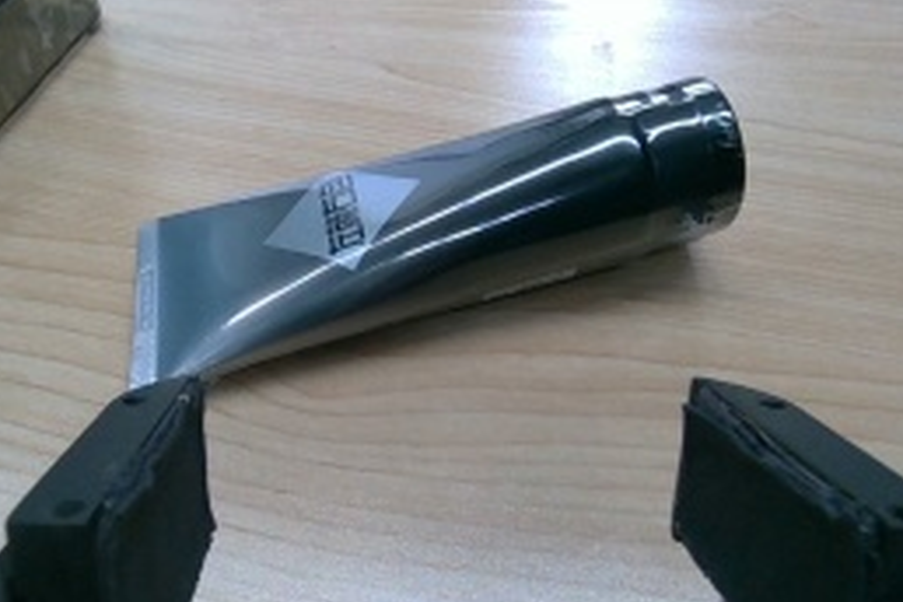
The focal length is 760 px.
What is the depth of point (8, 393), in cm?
17.7
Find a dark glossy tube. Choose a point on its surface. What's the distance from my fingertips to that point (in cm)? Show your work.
Where the fingertips would meet: pixel (437, 428), depth ~ 11.2 cm
Dark glossy tube: pixel (474, 218), depth ~ 17.0 cm
Forward = object depth - fingertip depth = 17.0 - 11.2 = 5.8 cm
Right of the fingertips ~ 1.3 cm
Down from the fingertips ~ -4.3 cm
Total distance = sqrt(forward**2 + right**2 + down**2) = sqrt(5.8**2 + 1.3**2 + (-4.3)**2) = 7.3 cm
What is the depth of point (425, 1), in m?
0.278
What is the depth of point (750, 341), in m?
0.179
